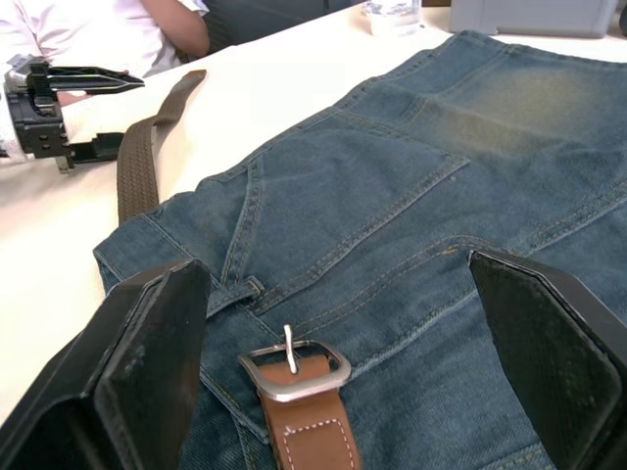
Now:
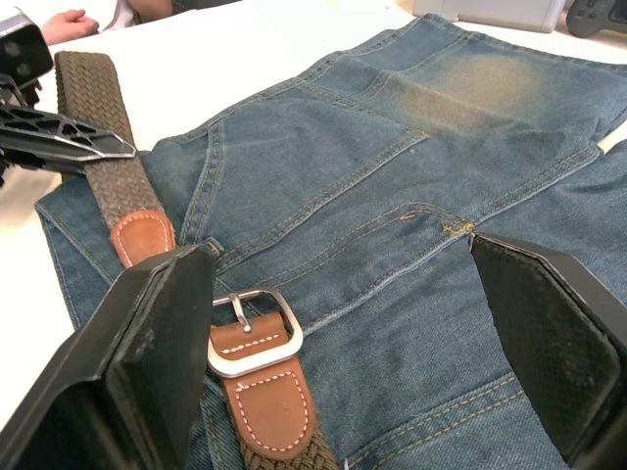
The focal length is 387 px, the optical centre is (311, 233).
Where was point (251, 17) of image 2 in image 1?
[287, 48]
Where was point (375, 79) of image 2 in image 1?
[412, 104]
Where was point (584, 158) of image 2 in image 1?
out of view
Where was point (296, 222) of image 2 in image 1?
[335, 259]
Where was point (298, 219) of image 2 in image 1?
[337, 256]
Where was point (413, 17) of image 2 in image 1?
[450, 34]
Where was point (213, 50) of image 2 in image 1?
[251, 84]
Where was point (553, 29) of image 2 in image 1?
[604, 34]
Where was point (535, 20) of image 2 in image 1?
[583, 25]
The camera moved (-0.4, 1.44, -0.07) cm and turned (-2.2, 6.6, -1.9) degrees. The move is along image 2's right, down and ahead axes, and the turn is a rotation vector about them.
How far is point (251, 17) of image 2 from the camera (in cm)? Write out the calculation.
Same point in image 1: (287, 48)
Lens distortion: small
Corrected for the turn = (287, 48) rotated by (2.2, -6.6, 1.9) degrees = (247, 25)
Parallax in y = 25 - 17 = 8 px, too small to triangulate
Depth by eye ≈ 57.6 cm
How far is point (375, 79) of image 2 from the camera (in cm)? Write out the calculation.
Same point in image 1: (412, 104)
Lens distortion: small
Corrected for the turn = (412, 104) rotated by (2.2, -6.6, 1.9) degrees = (371, 93)
Parallax in y = 93 - 79 = 14 px
Pixels from centre = 93 - 233 = -140 px
Depth = (focal length × move down - pixels from centre × move ahead) / parallax = (387 × 1.44 - (-140) × (-0.07)) / 14 = (557.28 - 9.8) / 14 = 547.48 / 14 = 39.1 cm
